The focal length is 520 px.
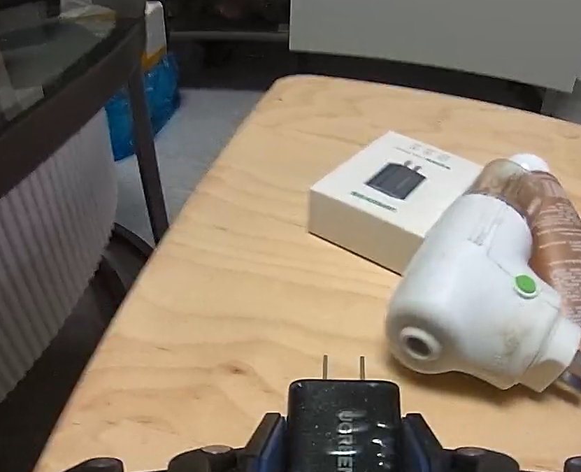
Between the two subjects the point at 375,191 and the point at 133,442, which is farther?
the point at 375,191

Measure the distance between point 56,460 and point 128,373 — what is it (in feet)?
0.146

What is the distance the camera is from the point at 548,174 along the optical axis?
242mm

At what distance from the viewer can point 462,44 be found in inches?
38.22

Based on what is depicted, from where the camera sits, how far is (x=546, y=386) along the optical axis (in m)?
0.166

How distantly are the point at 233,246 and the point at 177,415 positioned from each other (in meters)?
0.093

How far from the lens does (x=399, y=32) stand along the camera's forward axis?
38.72 inches

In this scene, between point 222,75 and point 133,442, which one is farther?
point 222,75

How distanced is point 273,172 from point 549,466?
210 mm

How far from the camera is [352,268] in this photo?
0.234 m

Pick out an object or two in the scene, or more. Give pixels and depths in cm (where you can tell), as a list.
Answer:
- black charger (346, 454): 13.4 cm
- wooden table (262, 279): 22.8 cm
- clear brownish bottle (552, 233)
- white charger box (391, 191): 23.4 cm

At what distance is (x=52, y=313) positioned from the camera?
0.382 meters

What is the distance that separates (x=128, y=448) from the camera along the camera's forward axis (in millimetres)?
162

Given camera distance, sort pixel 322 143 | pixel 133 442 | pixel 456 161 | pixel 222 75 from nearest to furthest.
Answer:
pixel 133 442 → pixel 456 161 → pixel 322 143 → pixel 222 75

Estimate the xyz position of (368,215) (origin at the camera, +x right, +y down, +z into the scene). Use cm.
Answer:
(3.4, -0.9, 22.4)

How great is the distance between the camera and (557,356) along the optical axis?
15.7cm

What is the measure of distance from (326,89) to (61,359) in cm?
38.6

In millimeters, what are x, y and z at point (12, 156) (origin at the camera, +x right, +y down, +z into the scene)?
(-141, -44, 237)
